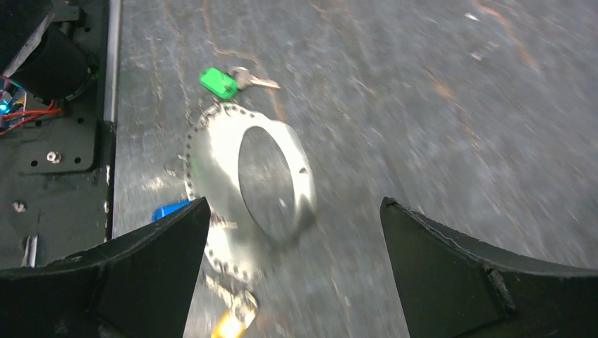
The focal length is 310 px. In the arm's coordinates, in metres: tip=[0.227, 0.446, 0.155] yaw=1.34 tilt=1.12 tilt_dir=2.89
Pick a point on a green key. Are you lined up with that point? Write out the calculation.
Green key: pixel (216, 81)
Going straight down, the gripper lands at: (290, 222)
Offset right in the picture ≈ -0.074 m
Offset up in the picture ≈ 0.140 m
Picture right, in the arm's axes = (cos(yaw), sin(yaw)) = (cos(1.34), sin(1.34)) = (0.229, 0.973)
Picture up, in the arm's axes = (-sin(yaw), cos(yaw)) = (-0.973, 0.229)
Move = offset right × picture right + offset up × picture up = -0.074 × (0.229, 0.973) + 0.140 × (-0.973, 0.229) = (-0.153, -0.040) m
New position = tip + move = (0.227, 0.446) + (-0.153, -0.040) = (0.074, 0.406) m
Length of the move = √((-0.153)² + (-0.040)²) = 0.158 m
Lined up (within 0.02 m)? 0.158 ≥ 0.02, so no
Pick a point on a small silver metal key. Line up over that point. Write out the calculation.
Small silver metal key: pixel (240, 73)
Going straight down, the gripper lands at: (290, 222)
Offset right in the picture ≈ -0.052 m
Offset up in the picture ≈ 0.152 m
Picture right, in the arm's axes = (cos(yaw), sin(yaw)) = (cos(1.34), sin(1.34)) = (0.229, 0.973)
Picture up, in the arm's axes = (-sin(yaw), cos(yaw)) = (-0.973, 0.229)
Move = offset right × picture right + offset up × picture up = -0.052 × (0.229, 0.973) + 0.152 × (-0.973, 0.229) = (-0.160, -0.016) m
New position = tip + move = (0.227, 0.446) + (-0.160, -0.016) = (0.067, 0.430) m
Length of the move = √((-0.160)² + (-0.016)²) = 0.161 m
Lined up already (within 0.02 m)? 0.161 ≥ 0.02, so no
